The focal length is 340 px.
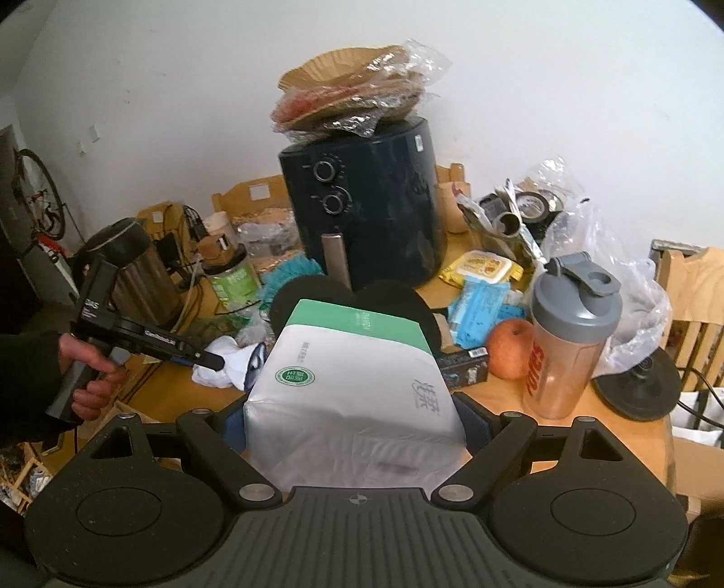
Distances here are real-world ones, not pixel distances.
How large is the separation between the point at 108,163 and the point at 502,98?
1564 mm

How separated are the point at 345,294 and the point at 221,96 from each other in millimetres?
797

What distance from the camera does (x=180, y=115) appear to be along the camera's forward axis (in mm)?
876

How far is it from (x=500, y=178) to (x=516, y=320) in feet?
1.53

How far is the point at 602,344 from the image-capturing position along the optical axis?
0.24m

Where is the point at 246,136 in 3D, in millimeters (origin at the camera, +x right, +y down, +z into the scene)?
(-325, -522, 866)

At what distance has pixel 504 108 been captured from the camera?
59.0 centimetres

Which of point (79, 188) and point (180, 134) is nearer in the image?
point (180, 134)

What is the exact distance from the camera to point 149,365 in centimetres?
56.8

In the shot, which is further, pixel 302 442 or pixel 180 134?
pixel 180 134

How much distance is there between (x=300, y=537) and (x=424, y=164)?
523mm

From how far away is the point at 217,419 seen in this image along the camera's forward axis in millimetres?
100

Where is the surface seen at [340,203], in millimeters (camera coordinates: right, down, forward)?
(-25, -159, 472)

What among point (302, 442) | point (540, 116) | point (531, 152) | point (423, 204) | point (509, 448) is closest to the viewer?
point (509, 448)

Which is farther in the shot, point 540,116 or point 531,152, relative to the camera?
point 531,152

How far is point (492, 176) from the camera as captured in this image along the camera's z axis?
0.70m

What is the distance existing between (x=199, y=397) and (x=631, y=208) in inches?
38.85

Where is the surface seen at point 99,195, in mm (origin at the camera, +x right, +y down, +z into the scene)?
(-1319, -607, 1289)

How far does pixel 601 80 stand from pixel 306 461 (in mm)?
838

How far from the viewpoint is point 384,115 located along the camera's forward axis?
417mm

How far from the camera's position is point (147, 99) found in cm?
86.4

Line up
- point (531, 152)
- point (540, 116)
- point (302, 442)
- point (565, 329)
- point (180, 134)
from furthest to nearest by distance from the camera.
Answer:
point (180, 134) > point (531, 152) > point (540, 116) > point (565, 329) > point (302, 442)

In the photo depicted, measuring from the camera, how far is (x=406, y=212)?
48.9 cm
